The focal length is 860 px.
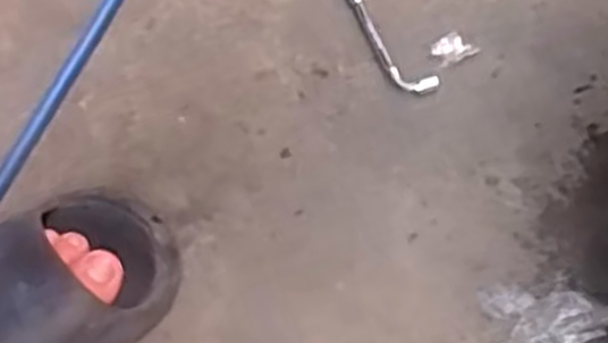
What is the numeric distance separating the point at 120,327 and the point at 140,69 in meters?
0.190

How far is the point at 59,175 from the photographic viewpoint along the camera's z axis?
605 mm

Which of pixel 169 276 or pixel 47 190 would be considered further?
pixel 47 190

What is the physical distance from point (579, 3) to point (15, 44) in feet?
1.312

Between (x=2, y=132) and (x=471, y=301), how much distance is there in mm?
341

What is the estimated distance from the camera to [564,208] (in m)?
0.556

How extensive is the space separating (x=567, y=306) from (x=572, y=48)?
0.183 m

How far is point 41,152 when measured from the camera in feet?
2.008

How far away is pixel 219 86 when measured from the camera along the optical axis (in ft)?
2.019

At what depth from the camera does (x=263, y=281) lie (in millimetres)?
568

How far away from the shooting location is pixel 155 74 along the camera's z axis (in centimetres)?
62.4

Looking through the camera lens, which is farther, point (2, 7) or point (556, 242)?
point (2, 7)

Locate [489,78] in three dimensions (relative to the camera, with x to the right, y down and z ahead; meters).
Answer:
(0.129, -0.064, 0.591)

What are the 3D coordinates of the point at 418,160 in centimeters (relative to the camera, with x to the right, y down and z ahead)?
(7.8, -0.7, 58.2)

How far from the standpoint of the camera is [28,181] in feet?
1.989

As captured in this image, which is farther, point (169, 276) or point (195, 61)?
point (195, 61)

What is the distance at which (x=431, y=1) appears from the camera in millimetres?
615

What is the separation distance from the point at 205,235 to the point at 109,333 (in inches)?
3.60

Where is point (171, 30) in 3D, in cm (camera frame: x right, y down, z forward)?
(-9.2, -10.0, 63.3)

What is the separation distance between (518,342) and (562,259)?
0.063m

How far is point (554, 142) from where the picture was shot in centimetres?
57.1
